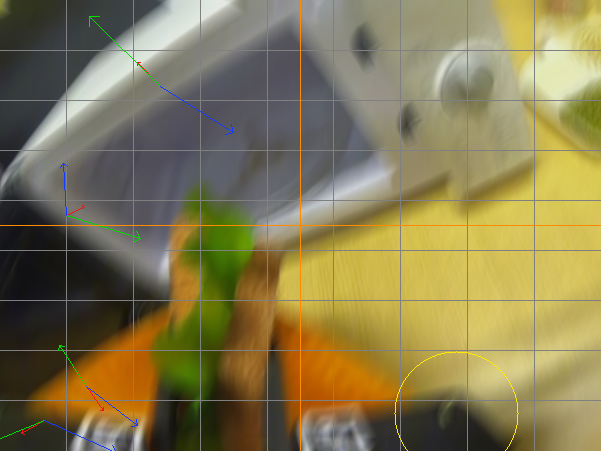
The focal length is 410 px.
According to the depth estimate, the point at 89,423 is 6.8 cm from the camera.
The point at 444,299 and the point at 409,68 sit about 18.7 cm from each other.
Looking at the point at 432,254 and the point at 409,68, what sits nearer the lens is the point at 409,68.
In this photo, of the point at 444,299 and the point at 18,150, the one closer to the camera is the point at 444,299.
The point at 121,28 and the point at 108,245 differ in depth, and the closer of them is the point at 108,245.
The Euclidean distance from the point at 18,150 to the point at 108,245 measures 49.3 cm.
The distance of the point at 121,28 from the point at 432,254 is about 53.2 cm.
